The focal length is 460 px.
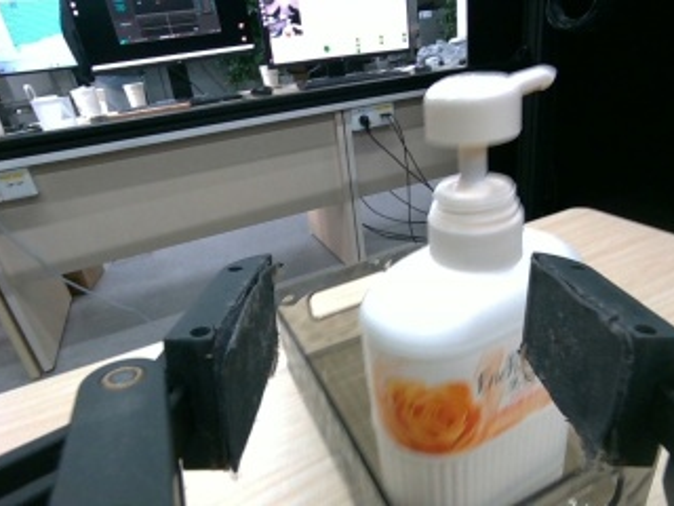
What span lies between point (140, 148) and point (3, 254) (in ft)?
1.69

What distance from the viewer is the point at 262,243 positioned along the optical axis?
2.37 meters

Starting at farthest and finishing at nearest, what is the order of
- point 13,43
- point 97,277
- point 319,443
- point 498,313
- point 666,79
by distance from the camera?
point 13,43, point 97,277, point 666,79, point 319,443, point 498,313

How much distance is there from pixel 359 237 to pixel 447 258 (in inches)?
64.25

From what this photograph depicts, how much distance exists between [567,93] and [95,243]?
153.2cm

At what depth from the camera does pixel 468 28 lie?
128.1 centimetres

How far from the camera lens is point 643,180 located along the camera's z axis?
117.8 cm

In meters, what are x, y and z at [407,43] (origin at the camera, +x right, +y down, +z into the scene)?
(0.294, -0.868, 1.874)

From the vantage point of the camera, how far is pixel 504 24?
1.29 meters

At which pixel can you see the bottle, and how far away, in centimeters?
(458, 357), 16.8 centimeters

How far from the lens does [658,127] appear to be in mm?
1101

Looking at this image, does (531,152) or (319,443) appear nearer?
(319,443)

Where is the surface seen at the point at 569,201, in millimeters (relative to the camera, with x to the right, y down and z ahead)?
(749, -166, 1422)

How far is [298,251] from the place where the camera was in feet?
7.34

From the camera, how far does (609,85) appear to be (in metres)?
1.18

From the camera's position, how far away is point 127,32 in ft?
5.36

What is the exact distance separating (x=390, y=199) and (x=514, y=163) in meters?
0.70
